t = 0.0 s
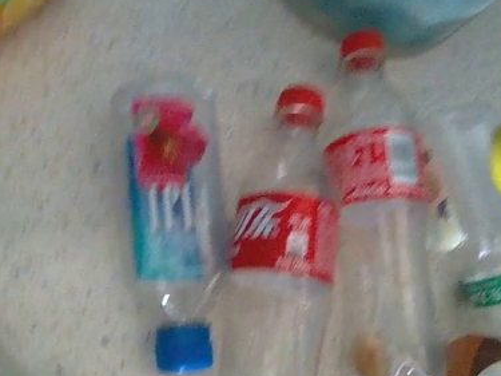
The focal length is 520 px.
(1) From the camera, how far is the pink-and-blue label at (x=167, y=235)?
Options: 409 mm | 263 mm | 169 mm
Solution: 263 mm
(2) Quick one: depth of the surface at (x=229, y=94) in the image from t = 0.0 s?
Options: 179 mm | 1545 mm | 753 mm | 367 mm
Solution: 367 mm
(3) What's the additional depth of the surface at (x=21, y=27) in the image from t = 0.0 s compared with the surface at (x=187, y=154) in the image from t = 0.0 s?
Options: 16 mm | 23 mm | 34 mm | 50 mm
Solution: 50 mm
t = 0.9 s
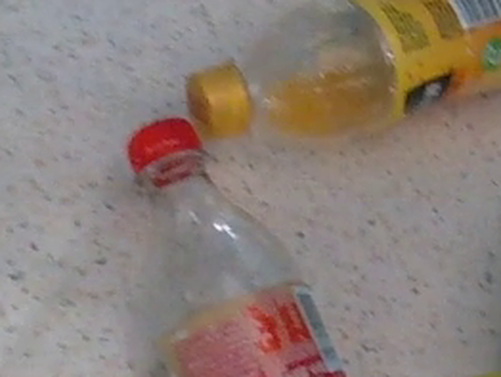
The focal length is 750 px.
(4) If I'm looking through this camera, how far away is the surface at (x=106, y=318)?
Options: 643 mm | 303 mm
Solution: 303 mm
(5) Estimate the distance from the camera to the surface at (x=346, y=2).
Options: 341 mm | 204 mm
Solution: 341 mm
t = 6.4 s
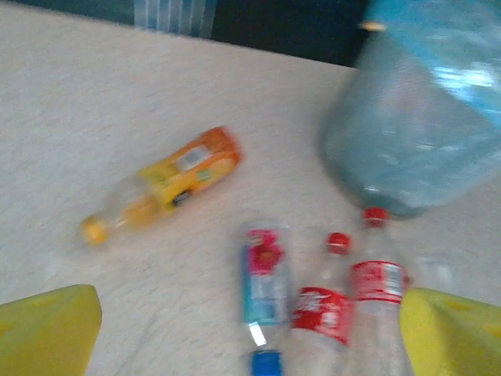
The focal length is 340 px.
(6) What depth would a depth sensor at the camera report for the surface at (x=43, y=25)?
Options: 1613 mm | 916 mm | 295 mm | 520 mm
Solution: 520 mm
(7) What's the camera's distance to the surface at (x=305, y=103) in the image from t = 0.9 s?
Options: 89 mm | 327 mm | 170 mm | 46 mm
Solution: 327 mm
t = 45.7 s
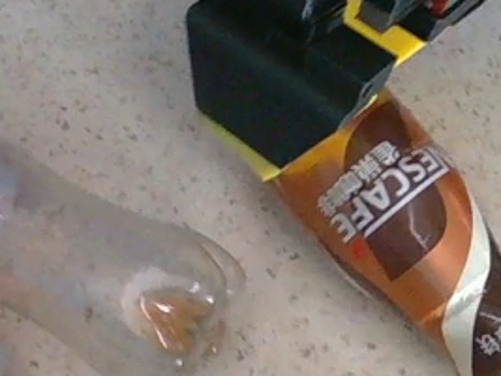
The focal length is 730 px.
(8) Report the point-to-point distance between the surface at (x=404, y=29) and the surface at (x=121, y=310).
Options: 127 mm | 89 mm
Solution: 127 mm
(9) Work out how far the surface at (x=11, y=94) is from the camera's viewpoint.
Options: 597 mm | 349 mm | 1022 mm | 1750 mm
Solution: 349 mm
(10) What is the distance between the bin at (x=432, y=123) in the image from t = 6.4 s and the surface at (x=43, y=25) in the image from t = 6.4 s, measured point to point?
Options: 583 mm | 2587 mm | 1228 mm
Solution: 583 mm
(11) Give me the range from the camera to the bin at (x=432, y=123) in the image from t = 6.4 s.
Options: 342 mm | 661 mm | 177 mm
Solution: 342 mm
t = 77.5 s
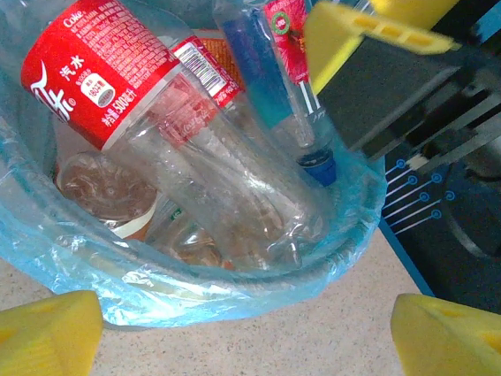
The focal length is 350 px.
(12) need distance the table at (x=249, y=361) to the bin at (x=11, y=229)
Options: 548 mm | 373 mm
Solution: 373 mm
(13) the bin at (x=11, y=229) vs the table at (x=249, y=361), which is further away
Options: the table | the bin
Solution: the table
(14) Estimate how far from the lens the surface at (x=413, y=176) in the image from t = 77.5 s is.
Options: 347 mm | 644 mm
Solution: 644 mm
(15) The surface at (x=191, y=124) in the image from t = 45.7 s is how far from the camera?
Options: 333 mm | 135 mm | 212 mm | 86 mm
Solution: 333 mm
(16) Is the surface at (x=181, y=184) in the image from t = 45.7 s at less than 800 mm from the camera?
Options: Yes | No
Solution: Yes
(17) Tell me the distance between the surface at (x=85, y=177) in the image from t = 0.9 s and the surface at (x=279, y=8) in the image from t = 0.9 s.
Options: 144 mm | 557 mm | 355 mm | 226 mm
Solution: 144 mm
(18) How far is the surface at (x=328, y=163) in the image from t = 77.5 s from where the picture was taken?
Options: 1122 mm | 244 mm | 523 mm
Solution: 244 mm
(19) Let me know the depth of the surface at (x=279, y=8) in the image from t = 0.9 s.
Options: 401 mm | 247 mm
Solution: 401 mm
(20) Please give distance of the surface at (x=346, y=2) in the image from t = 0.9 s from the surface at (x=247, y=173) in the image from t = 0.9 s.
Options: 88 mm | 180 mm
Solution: 88 mm
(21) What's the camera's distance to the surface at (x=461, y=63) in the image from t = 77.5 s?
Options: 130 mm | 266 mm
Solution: 130 mm
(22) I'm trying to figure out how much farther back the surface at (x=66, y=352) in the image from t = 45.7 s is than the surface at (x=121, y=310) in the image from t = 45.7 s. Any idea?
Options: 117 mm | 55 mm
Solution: 55 mm
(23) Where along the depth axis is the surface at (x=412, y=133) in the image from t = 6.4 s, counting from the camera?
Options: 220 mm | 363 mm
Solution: 363 mm
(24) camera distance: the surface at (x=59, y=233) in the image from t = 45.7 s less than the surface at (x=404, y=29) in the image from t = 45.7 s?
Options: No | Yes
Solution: No
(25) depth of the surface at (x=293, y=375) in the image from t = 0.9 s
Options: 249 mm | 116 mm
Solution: 249 mm
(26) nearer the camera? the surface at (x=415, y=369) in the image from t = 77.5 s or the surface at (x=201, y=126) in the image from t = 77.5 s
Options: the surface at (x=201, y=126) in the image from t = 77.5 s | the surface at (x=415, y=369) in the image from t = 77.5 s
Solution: the surface at (x=415, y=369) in the image from t = 77.5 s
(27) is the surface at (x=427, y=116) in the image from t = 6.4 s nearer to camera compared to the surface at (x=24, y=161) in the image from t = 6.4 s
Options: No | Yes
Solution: Yes
